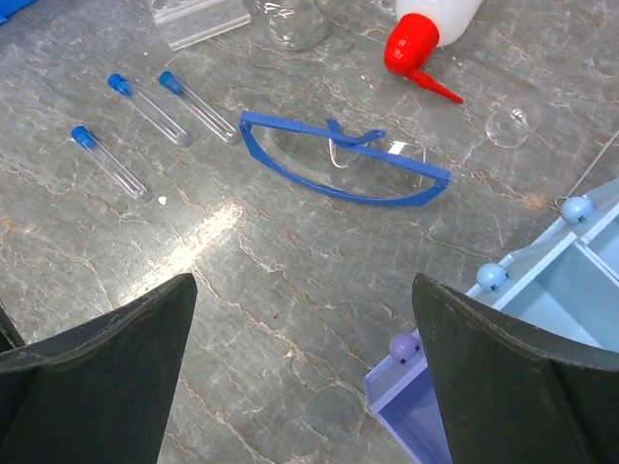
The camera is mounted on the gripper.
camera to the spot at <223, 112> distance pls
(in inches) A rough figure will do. 13 in.
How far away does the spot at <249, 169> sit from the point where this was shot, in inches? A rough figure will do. 12 in.
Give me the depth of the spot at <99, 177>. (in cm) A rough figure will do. 32 cm.
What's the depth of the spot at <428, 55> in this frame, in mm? 291 mm.
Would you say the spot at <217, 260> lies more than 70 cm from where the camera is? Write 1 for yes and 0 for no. 0
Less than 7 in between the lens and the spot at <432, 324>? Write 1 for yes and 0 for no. 1
